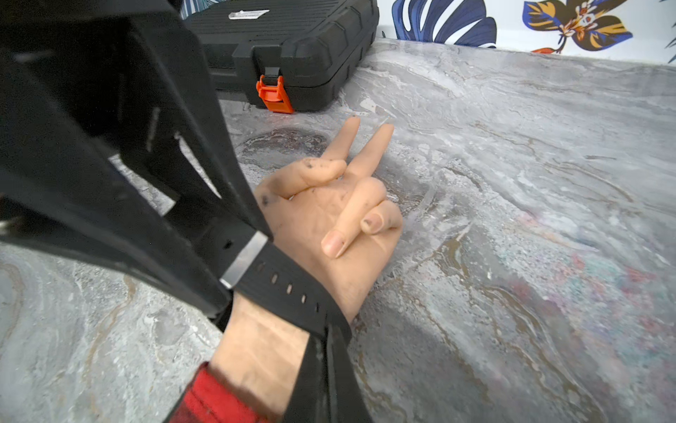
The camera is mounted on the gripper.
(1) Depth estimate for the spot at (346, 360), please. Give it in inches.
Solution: 2.9 in.
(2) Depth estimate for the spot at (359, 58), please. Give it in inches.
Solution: 15.2 in.
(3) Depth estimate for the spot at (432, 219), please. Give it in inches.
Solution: 7.8 in.
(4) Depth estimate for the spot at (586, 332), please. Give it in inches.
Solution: 5.5 in.
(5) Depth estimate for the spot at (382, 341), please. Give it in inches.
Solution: 5.7 in.
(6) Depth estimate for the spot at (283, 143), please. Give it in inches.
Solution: 11.3 in.
